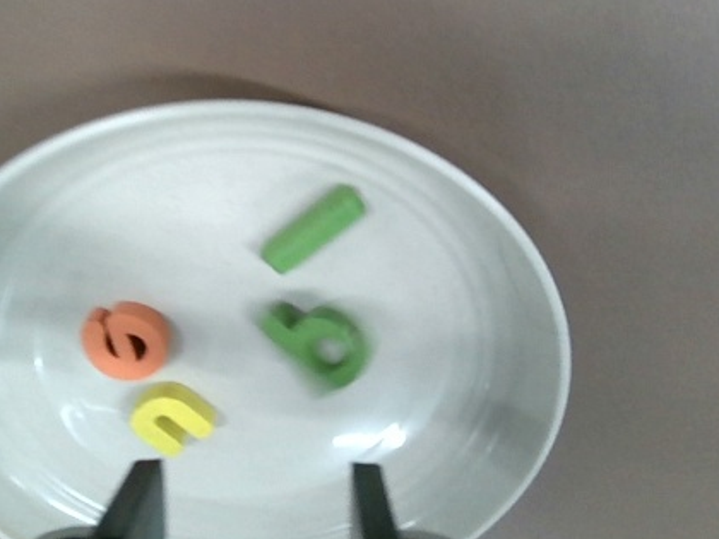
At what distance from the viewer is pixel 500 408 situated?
0.225 metres

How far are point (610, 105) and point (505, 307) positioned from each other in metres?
0.064

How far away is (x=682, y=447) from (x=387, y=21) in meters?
0.200

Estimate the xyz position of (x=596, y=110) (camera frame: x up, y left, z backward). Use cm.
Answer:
(4.4, -6.6, -18.9)

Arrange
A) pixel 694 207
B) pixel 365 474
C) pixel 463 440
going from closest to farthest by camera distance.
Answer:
pixel 365 474, pixel 694 207, pixel 463 440

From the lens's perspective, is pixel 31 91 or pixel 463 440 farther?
pixel 463 440

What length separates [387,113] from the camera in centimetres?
18.3

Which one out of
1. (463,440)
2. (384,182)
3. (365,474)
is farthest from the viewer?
(463,440)

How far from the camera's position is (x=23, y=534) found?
223mm

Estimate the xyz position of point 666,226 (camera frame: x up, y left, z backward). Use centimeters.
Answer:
(1.3, -9.4, -21.2)

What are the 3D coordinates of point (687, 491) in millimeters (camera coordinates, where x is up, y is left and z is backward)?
(-90, -132, -280)

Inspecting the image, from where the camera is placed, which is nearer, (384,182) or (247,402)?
(384,182)

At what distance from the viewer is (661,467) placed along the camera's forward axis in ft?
0.886

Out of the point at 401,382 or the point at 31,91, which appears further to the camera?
the point at 401,382

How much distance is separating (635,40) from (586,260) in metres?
0.068

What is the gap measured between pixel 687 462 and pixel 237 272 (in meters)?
0.195

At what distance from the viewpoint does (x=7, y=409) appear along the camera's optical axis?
8.22 inches

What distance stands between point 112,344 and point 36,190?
2.33 inches

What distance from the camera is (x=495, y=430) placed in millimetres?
229

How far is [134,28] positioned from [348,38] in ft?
0.180

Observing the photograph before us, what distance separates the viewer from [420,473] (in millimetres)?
245

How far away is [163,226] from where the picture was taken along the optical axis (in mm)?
187

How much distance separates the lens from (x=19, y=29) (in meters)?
0.160
